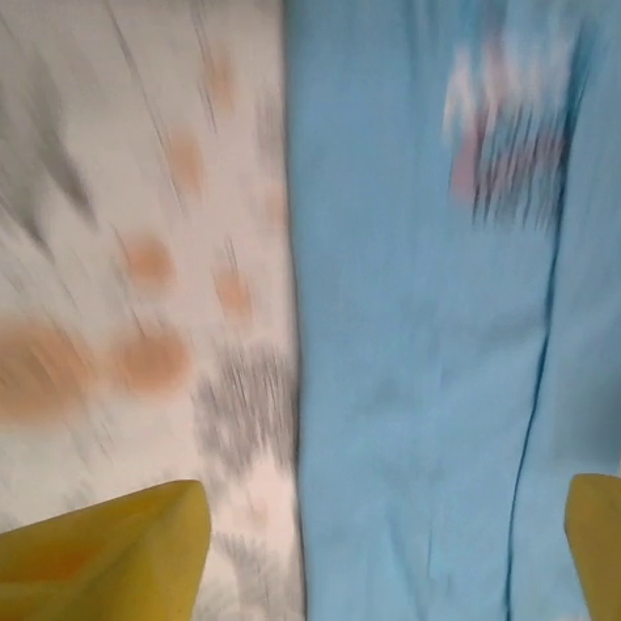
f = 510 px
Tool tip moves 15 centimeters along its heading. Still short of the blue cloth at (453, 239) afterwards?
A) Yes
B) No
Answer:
A
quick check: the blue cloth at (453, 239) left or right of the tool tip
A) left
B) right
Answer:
B
